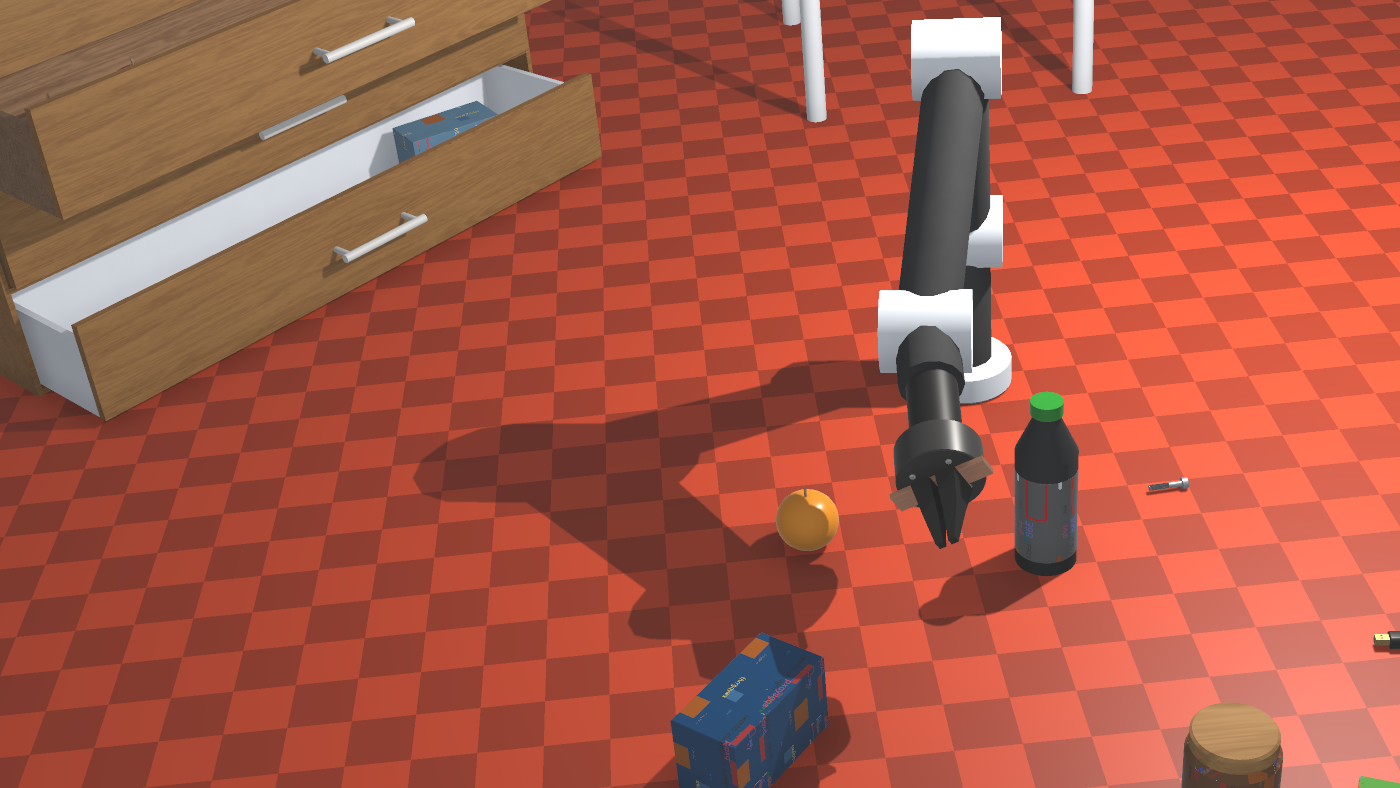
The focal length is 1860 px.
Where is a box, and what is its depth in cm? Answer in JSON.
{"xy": [752, 718], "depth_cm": 149.4}
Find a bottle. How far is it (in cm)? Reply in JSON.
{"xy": [1046, 490], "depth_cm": 168.1}
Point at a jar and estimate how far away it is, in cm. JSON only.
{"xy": [1232, 748], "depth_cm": 134.8}
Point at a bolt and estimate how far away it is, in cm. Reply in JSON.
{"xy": [1180, 483], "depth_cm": 182.4}
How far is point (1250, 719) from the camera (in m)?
1.371
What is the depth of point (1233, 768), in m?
1.340
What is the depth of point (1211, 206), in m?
2.318
